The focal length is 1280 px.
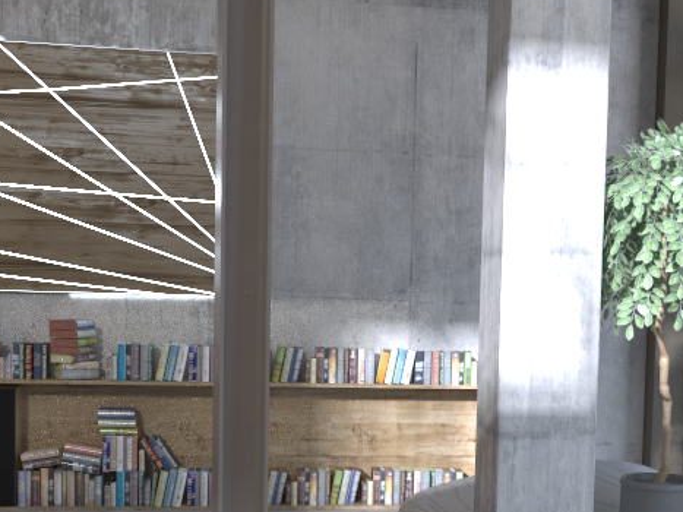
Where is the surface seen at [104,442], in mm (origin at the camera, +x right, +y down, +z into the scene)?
(-1437, 1149, 8019)

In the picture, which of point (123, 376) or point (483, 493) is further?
point (123, 376)

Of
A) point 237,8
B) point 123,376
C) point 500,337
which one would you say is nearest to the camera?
point 237,8

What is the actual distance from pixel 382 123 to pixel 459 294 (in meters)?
1.22

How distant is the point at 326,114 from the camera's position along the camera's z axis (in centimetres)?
840

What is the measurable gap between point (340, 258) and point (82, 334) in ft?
5.46

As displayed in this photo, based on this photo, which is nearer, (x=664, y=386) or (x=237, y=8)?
(x=237, y=8)

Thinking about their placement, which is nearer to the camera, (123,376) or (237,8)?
(237,8)

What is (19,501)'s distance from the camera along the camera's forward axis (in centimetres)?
799

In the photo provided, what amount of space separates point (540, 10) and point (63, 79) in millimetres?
4051

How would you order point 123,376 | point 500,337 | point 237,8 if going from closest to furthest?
point 237,8, point 500,337, point 123,376

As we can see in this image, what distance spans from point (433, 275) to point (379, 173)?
0.75 meters

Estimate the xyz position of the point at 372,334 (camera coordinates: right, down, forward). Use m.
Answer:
(0.20, 0.51, 8.41)

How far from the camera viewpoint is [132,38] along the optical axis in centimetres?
832

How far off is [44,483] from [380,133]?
119 inches

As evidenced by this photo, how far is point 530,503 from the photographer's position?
16.5 ft

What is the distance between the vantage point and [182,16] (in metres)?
8.35

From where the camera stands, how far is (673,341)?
837 cm

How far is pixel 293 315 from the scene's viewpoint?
27.5ft

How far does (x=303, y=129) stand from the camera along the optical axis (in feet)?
27.5

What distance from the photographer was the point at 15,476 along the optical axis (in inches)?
315

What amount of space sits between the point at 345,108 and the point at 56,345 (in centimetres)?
233

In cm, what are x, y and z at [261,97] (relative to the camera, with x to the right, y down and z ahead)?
(-9, -19, 160)
